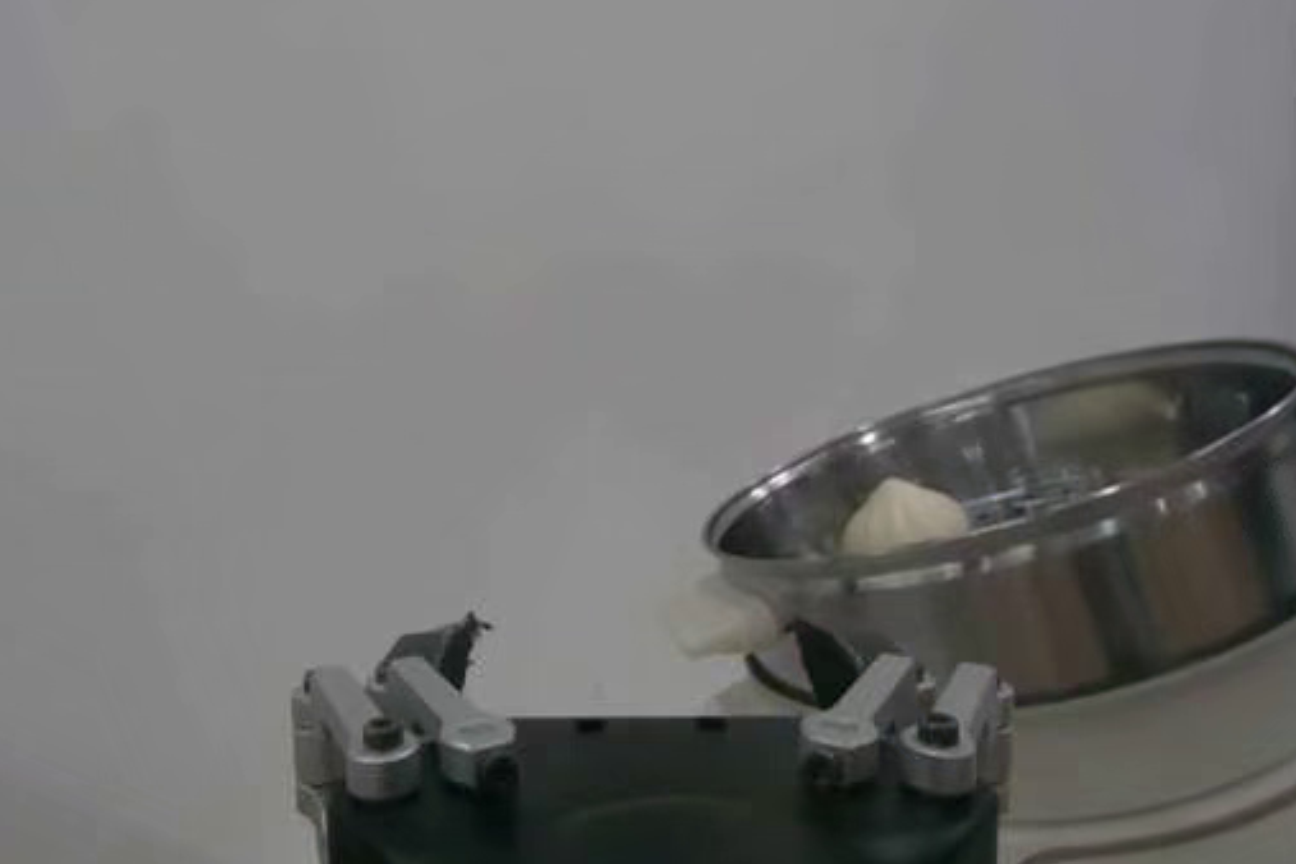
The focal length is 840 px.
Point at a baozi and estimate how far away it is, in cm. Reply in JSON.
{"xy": [903, 515], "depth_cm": 48.8}
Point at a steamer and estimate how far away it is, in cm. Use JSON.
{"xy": [1103, 555], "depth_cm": 31.7}
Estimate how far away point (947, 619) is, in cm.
33.7
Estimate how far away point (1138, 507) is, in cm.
31.4
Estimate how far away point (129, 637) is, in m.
0.69
